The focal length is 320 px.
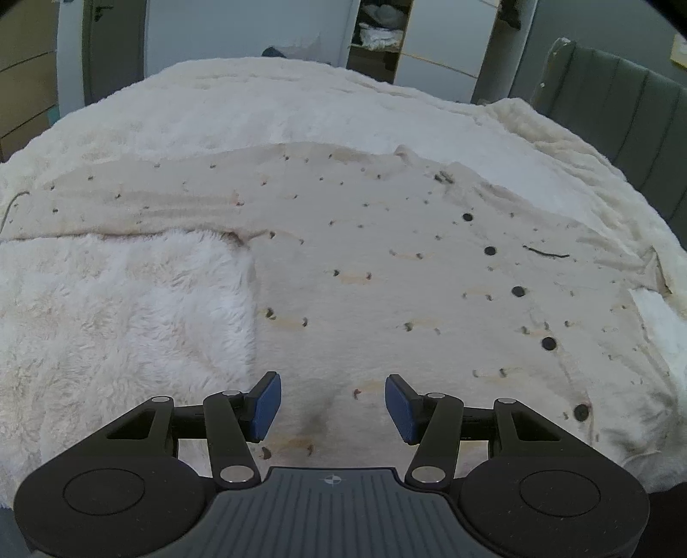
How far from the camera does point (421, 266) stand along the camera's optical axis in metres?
0.311

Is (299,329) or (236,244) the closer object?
(299,329)

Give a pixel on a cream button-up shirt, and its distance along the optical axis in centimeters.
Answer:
(387, 258), 31.1 centimeters

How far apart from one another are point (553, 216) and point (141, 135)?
76.6 cm

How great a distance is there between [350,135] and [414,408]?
577mm

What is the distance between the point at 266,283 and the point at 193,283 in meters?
0.061

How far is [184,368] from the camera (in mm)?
196

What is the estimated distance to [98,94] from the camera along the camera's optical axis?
140.3 cm

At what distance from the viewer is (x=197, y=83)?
2.503 feet

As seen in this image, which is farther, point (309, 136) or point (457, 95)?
point (457, 95)

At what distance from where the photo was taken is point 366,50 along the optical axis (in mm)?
1626

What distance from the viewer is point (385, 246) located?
0.324 meters

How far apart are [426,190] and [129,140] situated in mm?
511

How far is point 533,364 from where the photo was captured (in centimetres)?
24.4

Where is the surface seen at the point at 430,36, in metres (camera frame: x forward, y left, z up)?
(1.452, -0.626, 1.720)

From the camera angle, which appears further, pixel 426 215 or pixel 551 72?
pixel 551 72

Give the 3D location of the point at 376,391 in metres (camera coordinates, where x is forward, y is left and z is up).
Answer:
(0.208, -0.030, -0.058)

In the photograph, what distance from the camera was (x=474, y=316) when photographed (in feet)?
0.899
